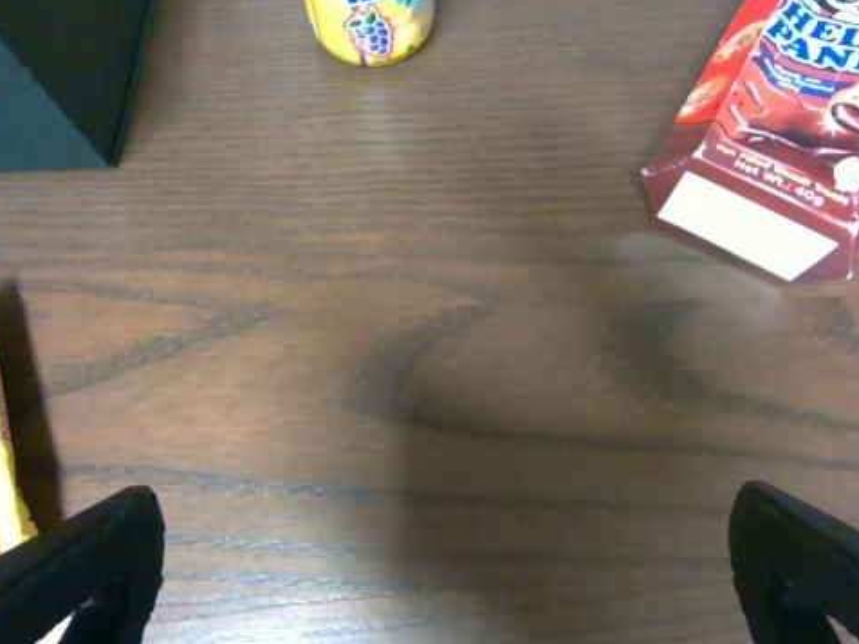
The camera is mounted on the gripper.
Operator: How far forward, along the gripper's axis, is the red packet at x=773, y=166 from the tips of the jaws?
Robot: 13 centimetres from the fingertips.
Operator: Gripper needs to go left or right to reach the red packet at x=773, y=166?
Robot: My answer: right.
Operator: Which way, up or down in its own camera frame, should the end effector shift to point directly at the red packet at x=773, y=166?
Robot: Up, in the image.
